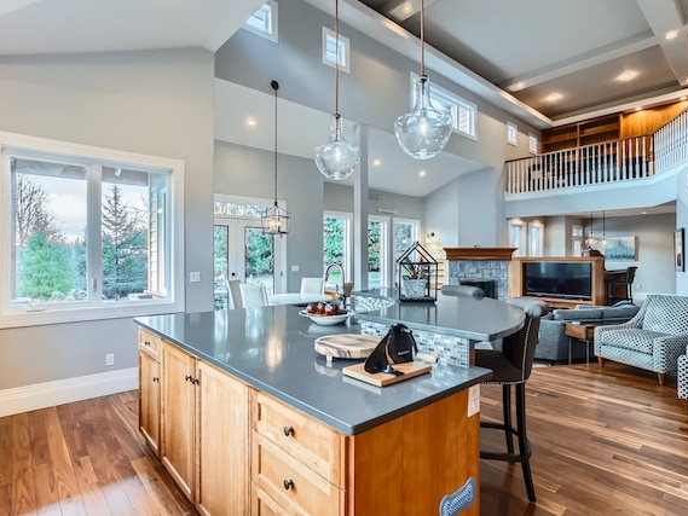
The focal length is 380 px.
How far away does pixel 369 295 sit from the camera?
232 cm

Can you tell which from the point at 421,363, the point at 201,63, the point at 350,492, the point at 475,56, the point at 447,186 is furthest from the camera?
the point at 447,186

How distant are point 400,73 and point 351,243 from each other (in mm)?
3784

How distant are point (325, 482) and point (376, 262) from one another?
8.77 metres

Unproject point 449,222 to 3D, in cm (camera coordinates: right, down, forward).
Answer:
(277, -93, 1011)

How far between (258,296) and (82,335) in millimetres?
2002

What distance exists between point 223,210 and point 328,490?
5.98m

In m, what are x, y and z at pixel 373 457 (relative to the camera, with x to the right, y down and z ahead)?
(0.08, 0.56, 1.07)

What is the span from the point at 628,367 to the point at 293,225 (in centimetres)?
537

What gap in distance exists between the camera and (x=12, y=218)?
10.2ft

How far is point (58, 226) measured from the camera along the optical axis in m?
3.37

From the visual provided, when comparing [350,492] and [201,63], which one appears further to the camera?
[201,63]

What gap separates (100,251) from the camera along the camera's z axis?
11.6 ft

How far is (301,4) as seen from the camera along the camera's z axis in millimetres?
5274

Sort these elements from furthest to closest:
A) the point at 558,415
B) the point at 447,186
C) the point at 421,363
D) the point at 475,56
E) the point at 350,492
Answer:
the point at 447,186 > the point at 475,56 > the point at 558,415 > the point at 421,363 > the point at 350,492

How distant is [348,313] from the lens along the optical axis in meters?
2.29

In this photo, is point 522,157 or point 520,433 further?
point 522,157

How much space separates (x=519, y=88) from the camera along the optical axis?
920 centimetres

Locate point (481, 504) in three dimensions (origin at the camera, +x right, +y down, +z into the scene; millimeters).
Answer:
(728, 1311, 2036)

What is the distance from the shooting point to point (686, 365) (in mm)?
3260

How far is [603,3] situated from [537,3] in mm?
1096

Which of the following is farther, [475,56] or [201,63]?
[475,56]

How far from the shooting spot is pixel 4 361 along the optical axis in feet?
9.56
